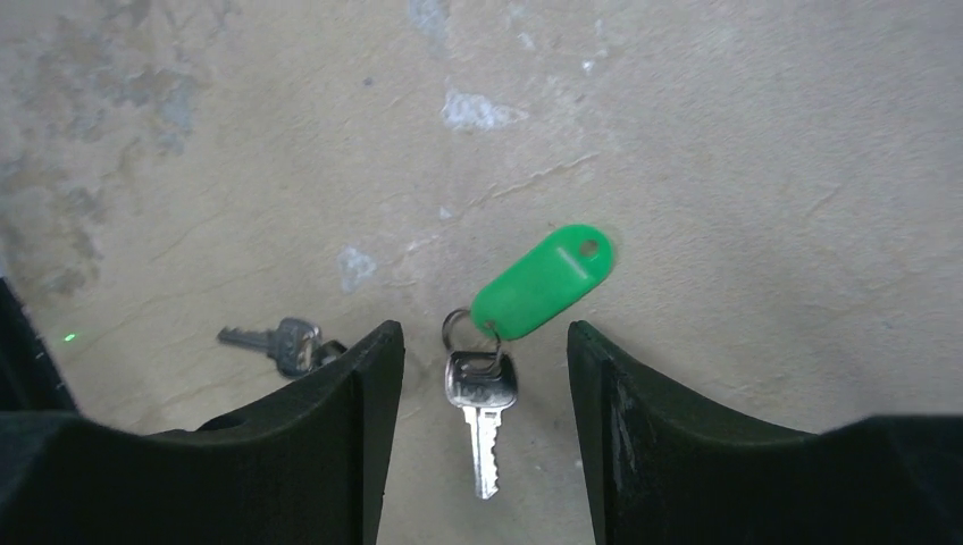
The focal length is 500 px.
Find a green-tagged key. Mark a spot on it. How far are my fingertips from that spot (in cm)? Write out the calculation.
Where the fingertips would meet: pixel (485, 331), depth ≈ 15.0 cm
Green-tagged key: pixel (567, 266), depth ≈ 14.4 cm
Ahead = object depth − fingertip depth = 14.4 − 15.0 = -0.6 cm
Right of the fingertips ≈ 2.4 cm
Down from the fingertips ≈ -1.9 cm
Total distance = √(ahead² + right² + down²) = √((-0.6)² + 2.4² + (-1.9)²) = 3.1 cm
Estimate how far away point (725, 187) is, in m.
0.136
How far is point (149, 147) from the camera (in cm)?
21.3
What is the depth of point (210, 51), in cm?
19.6
